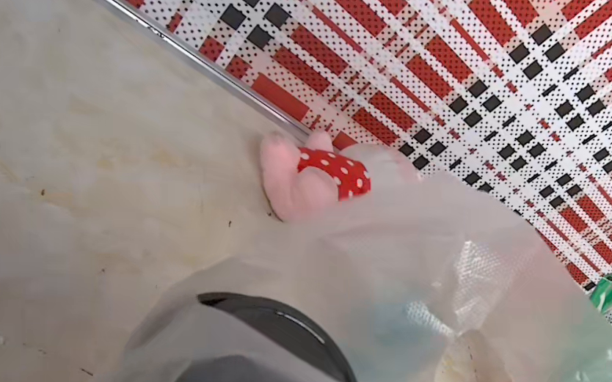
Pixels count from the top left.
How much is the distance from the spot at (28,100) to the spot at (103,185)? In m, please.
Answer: approx. 0.069 metres
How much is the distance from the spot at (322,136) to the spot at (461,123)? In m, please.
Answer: approx. 0.217 metres
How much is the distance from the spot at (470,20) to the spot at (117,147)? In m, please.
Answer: approx. 0.381 metres
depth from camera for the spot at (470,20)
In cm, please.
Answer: approx. 57.6 centimetres
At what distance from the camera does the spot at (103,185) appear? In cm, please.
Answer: approx. 42.2 centimetres
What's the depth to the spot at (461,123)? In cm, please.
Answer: approx. 67.0 centimetres
